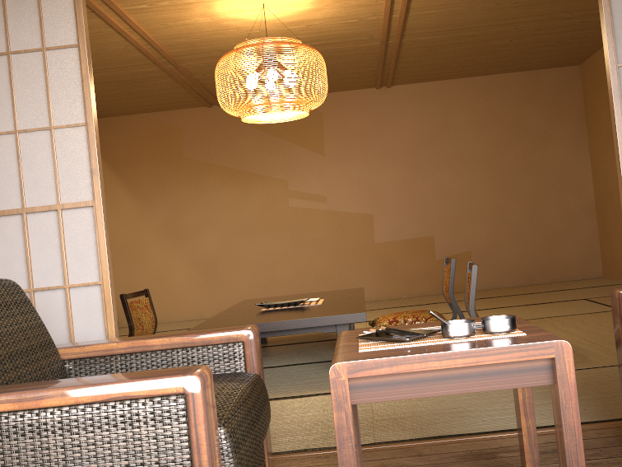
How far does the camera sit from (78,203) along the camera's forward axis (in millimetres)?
2728

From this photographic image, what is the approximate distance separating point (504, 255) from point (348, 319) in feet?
16.1

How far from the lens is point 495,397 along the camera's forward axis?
3.21 metres

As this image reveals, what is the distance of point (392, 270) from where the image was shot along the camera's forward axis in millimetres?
8545

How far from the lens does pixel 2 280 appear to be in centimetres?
221

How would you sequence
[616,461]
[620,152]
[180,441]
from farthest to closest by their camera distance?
[620,152] → [616,461] → [180,441]

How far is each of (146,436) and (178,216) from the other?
7.34 m

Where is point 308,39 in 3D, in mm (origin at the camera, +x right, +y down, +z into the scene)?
(-16, -1664, 6267)

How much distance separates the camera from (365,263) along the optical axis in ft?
28.1

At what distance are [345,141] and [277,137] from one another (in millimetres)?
810

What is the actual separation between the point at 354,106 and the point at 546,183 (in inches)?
95.7

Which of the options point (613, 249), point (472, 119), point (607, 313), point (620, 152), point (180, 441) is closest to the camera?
point (180, 441)

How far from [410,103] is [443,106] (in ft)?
1.24

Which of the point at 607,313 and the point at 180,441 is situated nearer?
the point at 180,441

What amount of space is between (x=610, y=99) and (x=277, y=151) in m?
6.23

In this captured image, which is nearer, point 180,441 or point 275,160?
point 180,441

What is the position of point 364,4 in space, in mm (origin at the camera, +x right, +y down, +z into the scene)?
(399, -1716, 5445)

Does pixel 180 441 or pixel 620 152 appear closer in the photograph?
pixel 180 441

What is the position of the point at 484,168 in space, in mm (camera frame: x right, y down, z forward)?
(2033, -763, 8476)

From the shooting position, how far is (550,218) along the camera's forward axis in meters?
8.42

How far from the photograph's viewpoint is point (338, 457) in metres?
1.62

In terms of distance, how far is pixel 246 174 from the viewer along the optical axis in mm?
8672

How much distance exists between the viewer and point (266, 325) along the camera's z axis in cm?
404
